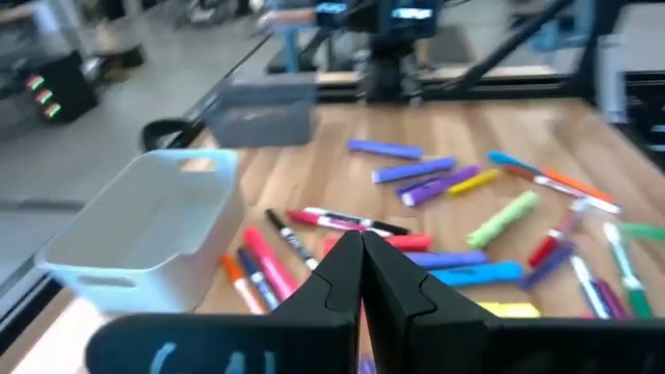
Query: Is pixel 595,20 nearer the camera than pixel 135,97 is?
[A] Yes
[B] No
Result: [A] Yes
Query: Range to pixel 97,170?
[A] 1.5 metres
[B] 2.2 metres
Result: [B] 2.2 metres
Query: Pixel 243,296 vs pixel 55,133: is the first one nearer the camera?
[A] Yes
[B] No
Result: [A] Yes
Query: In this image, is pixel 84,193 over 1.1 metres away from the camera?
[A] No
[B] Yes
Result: [B] Yes
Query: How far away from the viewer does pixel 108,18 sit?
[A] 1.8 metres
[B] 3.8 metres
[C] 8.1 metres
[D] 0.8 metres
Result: [B] 3.8 metres
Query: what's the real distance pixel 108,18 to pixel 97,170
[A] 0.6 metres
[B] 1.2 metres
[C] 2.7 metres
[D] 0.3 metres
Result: [C] 2.7 metres
